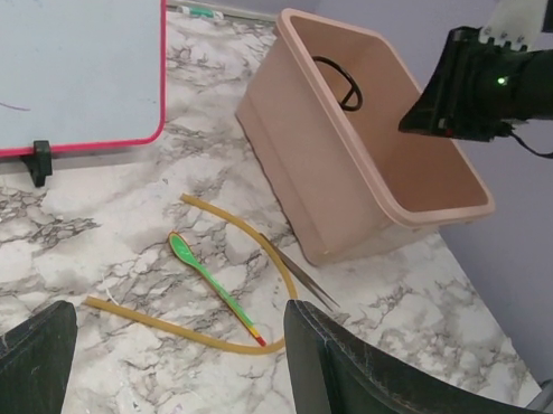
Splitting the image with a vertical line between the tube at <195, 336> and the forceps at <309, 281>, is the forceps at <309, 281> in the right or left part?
right

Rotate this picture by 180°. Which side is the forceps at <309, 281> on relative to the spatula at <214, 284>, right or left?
left

